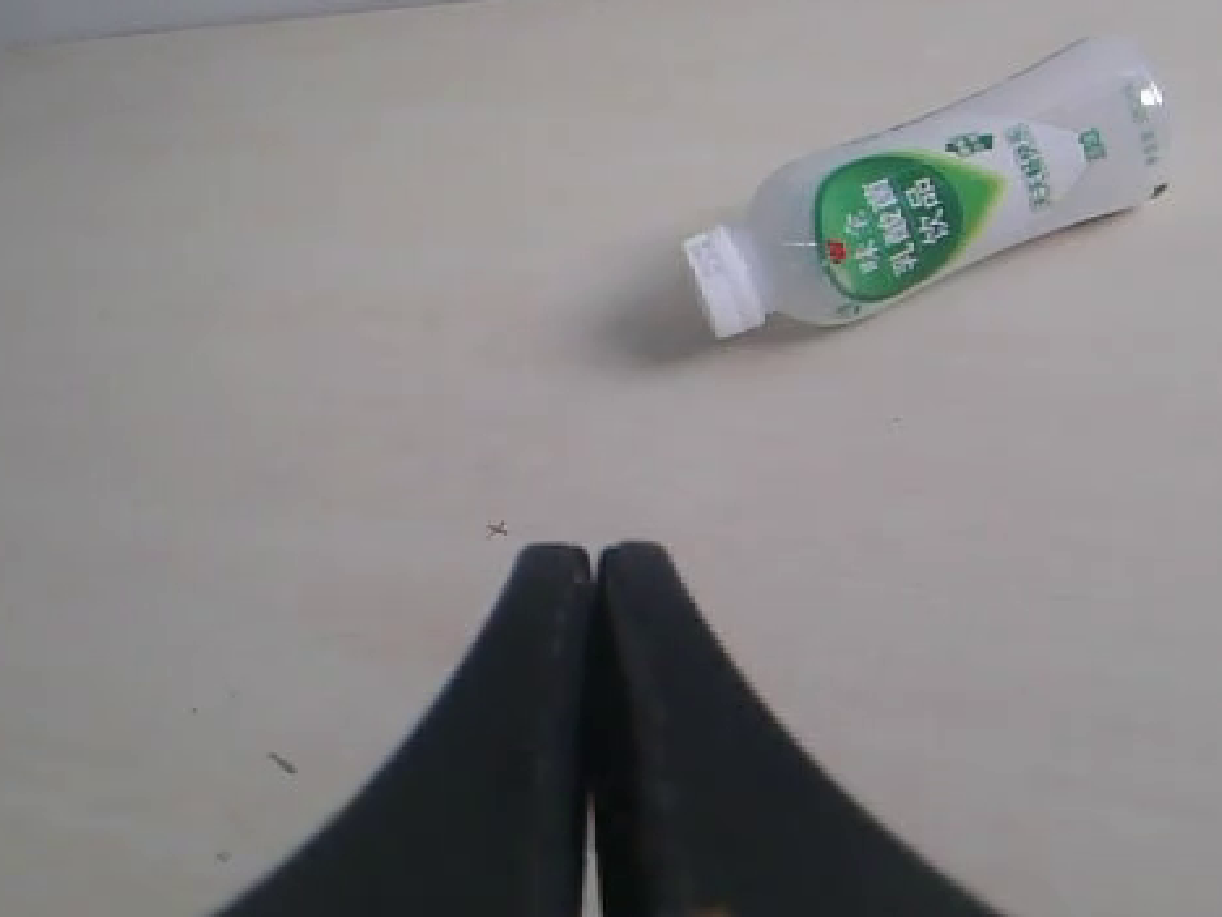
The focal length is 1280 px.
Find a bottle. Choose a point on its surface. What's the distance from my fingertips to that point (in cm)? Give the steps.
Where the fingertips would meet: at (602, 642), depth ≈ 12.0 cm
Bottle: at (1056, 147), depth ≈ 45.1 cm
Forward = object depth - fingertip depth = 45.1 - 12.0 = 33.1 cm
Right of the fingertips ≈ 16.3 cm
Down from the fingertips ≈ -8.0 cm
Total distance = √(forward² + right² + down²) = √(33.1² + 16.3² + (-8.0)²) = 37.8 cm
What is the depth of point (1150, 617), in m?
0.37
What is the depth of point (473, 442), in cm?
51.5
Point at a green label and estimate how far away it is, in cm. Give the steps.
Location: (894, 212)
Edge pixels: (821, 254), (989, 170)
Apparent span = √((989 - 821)² + (254 - 170)²) = 188 px
Actual span ≈ 6.6 cm
Depth = focal length · actual span / apparent span = 1280 · 6.6 / 188 = 44.9 cm
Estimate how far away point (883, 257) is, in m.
0.46
